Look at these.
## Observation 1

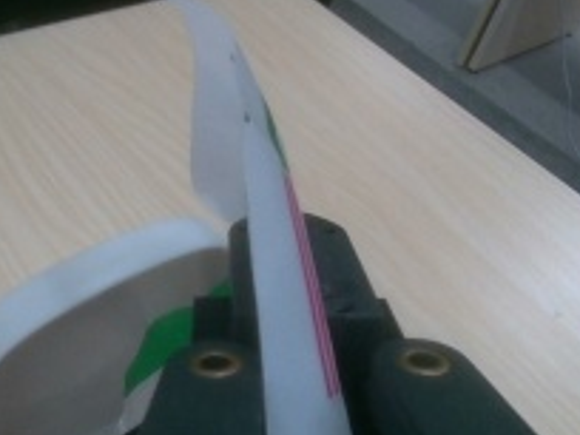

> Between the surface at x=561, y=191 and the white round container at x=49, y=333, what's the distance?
44 cm
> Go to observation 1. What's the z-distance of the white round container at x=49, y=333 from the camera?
12 cm
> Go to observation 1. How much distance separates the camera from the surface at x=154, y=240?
13 cm
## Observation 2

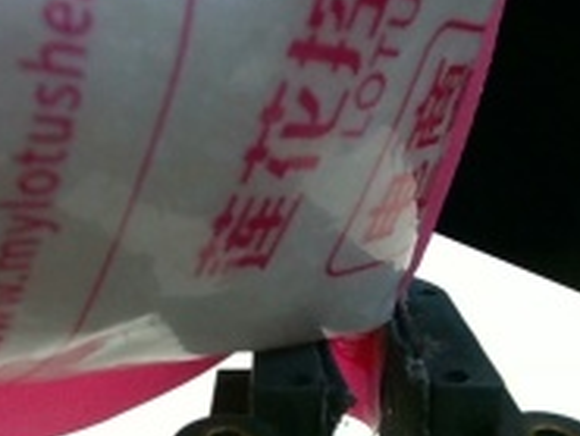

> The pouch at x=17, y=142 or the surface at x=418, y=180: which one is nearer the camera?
the pouch at x=17, y=142
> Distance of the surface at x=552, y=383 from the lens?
26 cm
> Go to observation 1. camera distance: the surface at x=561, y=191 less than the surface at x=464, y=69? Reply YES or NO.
YES
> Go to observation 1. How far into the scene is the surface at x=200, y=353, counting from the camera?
7 cm
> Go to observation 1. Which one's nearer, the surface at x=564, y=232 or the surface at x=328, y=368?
the surface at x=328, y=368
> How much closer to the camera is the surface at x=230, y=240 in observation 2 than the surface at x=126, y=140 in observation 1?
34 cm
